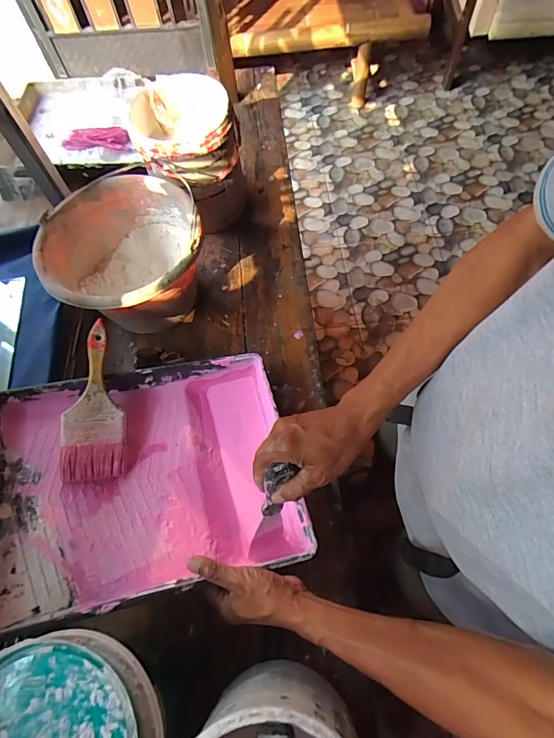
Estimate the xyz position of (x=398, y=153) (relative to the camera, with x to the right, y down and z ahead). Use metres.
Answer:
(0.610, -1.079, 1.964)

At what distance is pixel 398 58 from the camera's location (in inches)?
89.34

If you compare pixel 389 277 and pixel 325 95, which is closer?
pixel 389 277

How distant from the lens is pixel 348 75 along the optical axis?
7.506 ft

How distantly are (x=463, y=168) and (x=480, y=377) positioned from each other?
200.6 centimetres

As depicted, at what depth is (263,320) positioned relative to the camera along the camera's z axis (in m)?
0.696

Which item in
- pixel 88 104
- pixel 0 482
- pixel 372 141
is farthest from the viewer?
pixel 372 141

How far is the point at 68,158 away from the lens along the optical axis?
871mm

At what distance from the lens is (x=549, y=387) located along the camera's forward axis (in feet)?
0.783

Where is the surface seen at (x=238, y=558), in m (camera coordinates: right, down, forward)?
(-0.049, 0.245, 0.505)

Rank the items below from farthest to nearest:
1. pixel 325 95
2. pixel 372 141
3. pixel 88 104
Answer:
pixel 325 95, pixel 372 141, pixel 88 104

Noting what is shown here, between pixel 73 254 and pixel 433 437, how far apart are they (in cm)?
61.9

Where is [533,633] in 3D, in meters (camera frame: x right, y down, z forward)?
(0.199, 0.205, 0.305)

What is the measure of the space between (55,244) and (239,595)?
1.870 feet

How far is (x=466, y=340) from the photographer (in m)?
0.332

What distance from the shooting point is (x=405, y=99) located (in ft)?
7.100

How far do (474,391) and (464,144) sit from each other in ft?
7.109

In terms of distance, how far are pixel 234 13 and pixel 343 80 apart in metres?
0.691

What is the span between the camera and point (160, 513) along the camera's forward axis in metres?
0.492

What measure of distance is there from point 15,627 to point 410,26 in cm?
258.5

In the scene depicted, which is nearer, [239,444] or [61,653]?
[61,653]

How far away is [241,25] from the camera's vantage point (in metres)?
2.055

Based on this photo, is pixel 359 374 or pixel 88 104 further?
pixel 359 374
